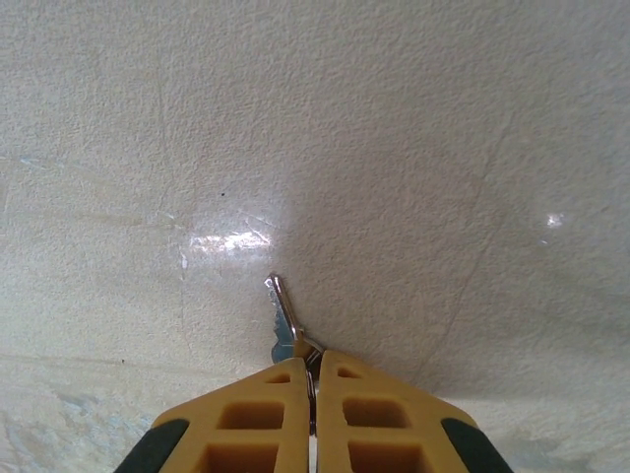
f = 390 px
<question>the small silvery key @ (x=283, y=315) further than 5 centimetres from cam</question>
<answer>Yep.</answer>
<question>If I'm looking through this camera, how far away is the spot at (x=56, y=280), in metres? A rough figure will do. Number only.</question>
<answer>0.10</answer>
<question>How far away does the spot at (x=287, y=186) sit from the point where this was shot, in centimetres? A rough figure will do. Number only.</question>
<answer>7</answer>
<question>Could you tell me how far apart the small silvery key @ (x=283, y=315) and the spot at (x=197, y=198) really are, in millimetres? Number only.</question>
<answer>32</answer>
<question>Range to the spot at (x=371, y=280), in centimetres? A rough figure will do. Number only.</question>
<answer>8</answer>
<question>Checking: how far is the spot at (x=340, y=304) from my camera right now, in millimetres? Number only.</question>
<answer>83</answer>
